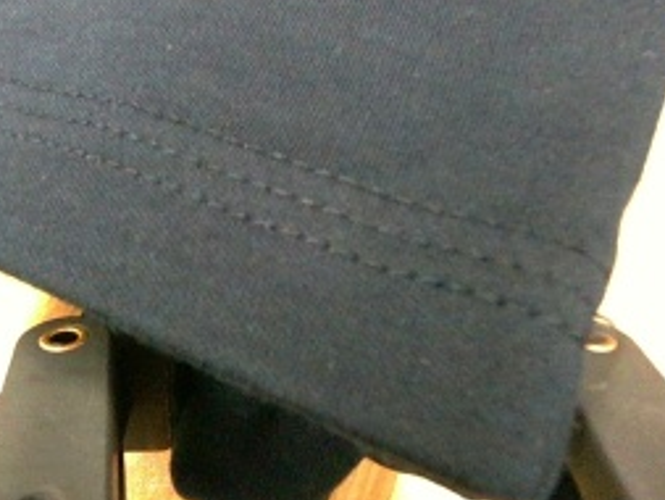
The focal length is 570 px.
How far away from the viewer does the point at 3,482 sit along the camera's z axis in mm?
53

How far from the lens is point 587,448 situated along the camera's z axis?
6.9 centimetres

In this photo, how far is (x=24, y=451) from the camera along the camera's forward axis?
5.6 centimetres

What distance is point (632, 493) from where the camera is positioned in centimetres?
6.1

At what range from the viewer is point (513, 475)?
6.2cm

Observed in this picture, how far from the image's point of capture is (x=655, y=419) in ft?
0.24
